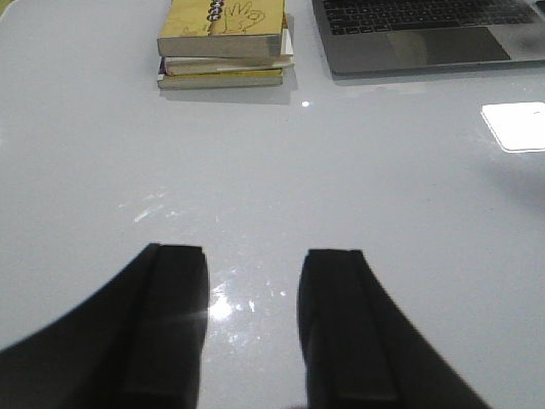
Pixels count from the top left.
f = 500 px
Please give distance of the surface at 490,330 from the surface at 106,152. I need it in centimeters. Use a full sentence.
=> A straight line from the surface at 490,330 to the surface at 106,152 would be 39.7 cm long.
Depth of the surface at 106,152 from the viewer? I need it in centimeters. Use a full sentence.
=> From the lens, the surface at 106,152 is about 53.1 cm away.
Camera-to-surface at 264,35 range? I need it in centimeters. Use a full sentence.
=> The depth of the surface at 264,35 is 56.3 cm.
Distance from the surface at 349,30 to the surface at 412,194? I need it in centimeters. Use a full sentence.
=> Going straight from the surface at 412,194 to the surface at 349,30 covers 30.4 cm.
